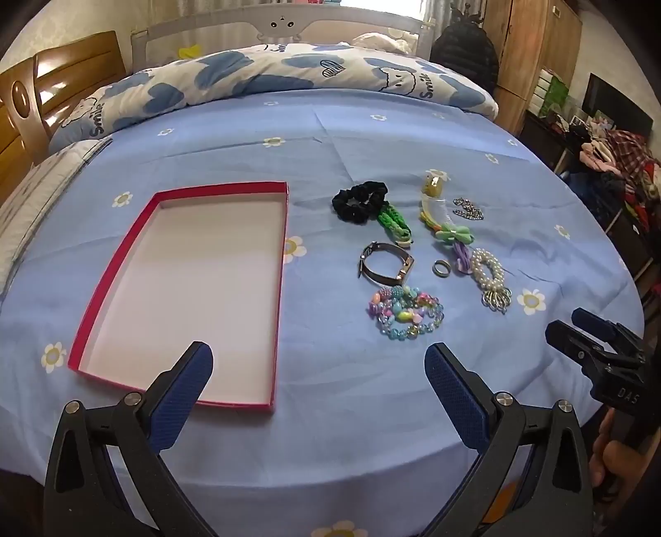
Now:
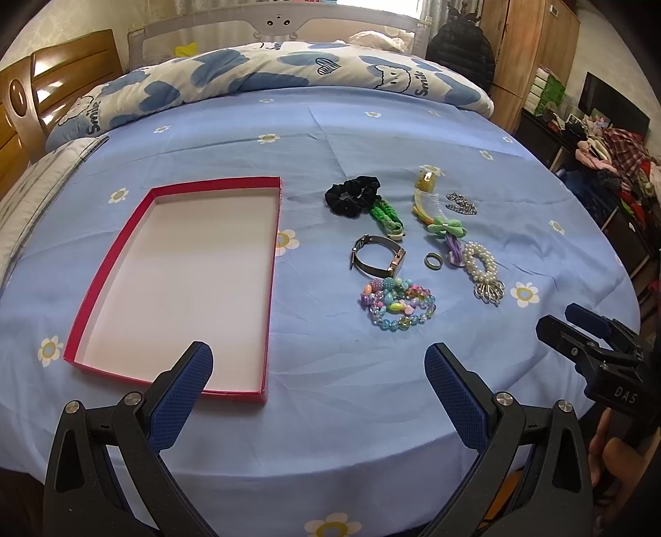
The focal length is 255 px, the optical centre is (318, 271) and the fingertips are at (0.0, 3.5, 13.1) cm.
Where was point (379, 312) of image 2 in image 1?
[388, 321]
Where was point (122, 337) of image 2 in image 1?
[125, 345]
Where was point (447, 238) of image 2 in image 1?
[454, 245]
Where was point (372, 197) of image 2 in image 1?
[380, 203]
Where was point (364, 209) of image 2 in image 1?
[372, 215]
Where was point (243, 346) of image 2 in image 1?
[250, 355]
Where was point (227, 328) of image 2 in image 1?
[233, 336]
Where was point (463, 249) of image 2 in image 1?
[471, 256]
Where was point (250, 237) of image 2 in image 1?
[257, 244]
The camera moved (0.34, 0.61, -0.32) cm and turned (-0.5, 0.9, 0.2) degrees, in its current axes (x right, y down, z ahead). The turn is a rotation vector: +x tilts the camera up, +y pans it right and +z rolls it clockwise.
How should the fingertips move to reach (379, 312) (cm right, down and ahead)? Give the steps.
Same point in image 1: (388, 321)
Lens distortion: small
Without the rotation = (388, 321) rotated by (0.5, -0.9, -0.2) degrees = (384, 318)
Disparity in y = 318 − 312 = 6 px, too small to triangulate
Depth ≈ 23.4 cm
Right of the camera ≈ 5.8 cm
Down from the camera ≈ 3.8 cm
Offset = (right, down, depth) − fingertips = (5.8, 3.8, 23.4) − (0.0, 3.5, 13.1) = (5.8, 0.3, 10.3) cm
Would the fingertips close on that exact spot? no
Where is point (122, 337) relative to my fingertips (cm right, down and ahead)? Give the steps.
Same point in image 1: (125, 345)
Lens distortion: too large to triangulate
Depth ≈ 19.4 cm
Right of the camera ≈ -19.7 cm
Down from the camera ≈ 6.6 cm
Offset = (right, down, depth) − fingertips = (-19.7, 6.6, 19.4) − (0.0, 3.5, 13.1) = (-19.7, 3.1, 6.3) cm
Would the fingertips close on that exact spot? no
